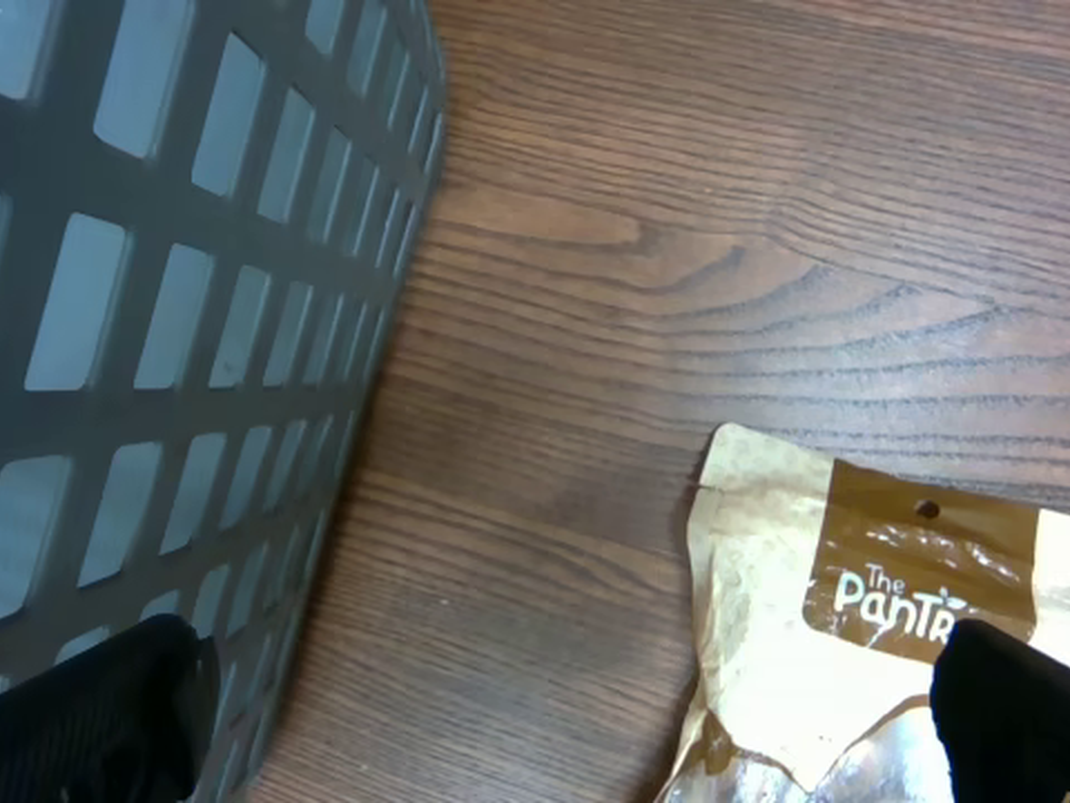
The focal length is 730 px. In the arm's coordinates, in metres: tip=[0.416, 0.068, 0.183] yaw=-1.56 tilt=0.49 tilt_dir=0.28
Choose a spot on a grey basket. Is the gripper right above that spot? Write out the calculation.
Grey basket: pixel (139, 168)
Going straight down, the gripper lands at: (616, 500)
Gap right in the image ~ -0.066 m
Gap up in the image ~ 0.070 m
Image right, in the arm's axes = (cos(yaw), sin(yaw)) = (cos(-1.56), sin(-1.56)) = (0.011, -1.000)
Image up, in the arm's axes = (-sin(yaw), cos(yaw)) = (1.000, 0.011)
Move = gap right * image right + gap up * image up = -0.066 * (0.011, -1.000) + 0.070 * (1.000, 0.011) = (0.069, 0.067) m
New position = tip + move = (0.416, 0.068) + (0.069, 0.067) = (0.485, 0.135) m
Length of the move = sqrt(0.069**2 + 0.067**2) = 0.096 m
Lined up (within 0.02 m)? 0.096 >= 0.02, so no
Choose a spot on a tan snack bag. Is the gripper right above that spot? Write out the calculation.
Tan snack bag: pixel (848, 556)
Going straight down, the gripper lands at: (616, 500)
Gap right in the image ~ 0.079 m
Gap up in the image ~ -0.013 m
Image right, in the arm's axes = (cos(yaw), sin(yaw)) = (cos(-1.56), sin(-1.56)) = (0.011, -1.000)
Image up, in the arm's axes = (-sin(yaw), cos(yaw)) = (1.000, 0.011)
Move = gap right * image right + gap up * image up = 0.079 * (0.011, -1.000) + (-0.013) * (1.000, 0.011) = (-0.012, -0.079) m
New position = tip + move = (0.416, 0.068) + (-0.012, -0.079) = (0.404, -0.011) m
Length of the move = sqrt((-0.012)**2 + (-0.079)**2) = 0.080 m
Lined up (within 0.02 m)? 0.080 >= 0.02, so no
